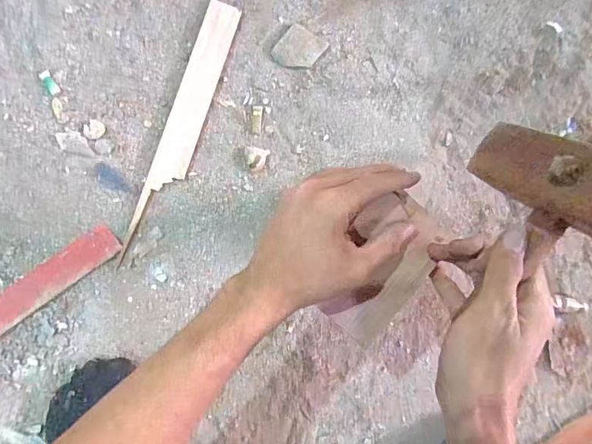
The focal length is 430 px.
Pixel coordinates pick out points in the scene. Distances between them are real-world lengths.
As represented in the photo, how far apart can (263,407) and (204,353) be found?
23.1 centimetres

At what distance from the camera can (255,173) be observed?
495 millimetres

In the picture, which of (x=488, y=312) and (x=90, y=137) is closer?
(x=488, y=312)

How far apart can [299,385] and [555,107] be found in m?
0.487

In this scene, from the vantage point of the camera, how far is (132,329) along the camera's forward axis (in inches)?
18.21

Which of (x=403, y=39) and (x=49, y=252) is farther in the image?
(x=403, y=39)

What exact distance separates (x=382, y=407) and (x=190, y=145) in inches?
14.69

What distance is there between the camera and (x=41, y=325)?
445mm

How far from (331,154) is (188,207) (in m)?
0.180

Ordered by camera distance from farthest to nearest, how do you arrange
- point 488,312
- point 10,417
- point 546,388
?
point 546,388
point 10,417
point 488,312

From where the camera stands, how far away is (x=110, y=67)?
0.478 m

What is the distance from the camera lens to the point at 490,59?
1.853 ft

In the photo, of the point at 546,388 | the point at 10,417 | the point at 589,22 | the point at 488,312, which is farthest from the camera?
the point at 589,22

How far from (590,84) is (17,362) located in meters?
0.781

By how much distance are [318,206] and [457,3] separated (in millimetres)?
427

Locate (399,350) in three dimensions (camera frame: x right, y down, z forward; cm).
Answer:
(12.1, 15.0, 50.3)

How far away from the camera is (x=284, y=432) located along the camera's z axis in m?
0.479

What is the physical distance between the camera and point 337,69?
1.708 ft

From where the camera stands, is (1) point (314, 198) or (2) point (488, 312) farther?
(1) point (314, 198)

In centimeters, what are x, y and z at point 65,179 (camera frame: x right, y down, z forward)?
(-24.9, -4.6, 45.9)

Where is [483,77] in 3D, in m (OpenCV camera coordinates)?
(0.245, -0.188, 0.561)

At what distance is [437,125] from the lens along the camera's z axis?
0.548 metres

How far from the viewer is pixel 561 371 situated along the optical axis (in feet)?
1.776
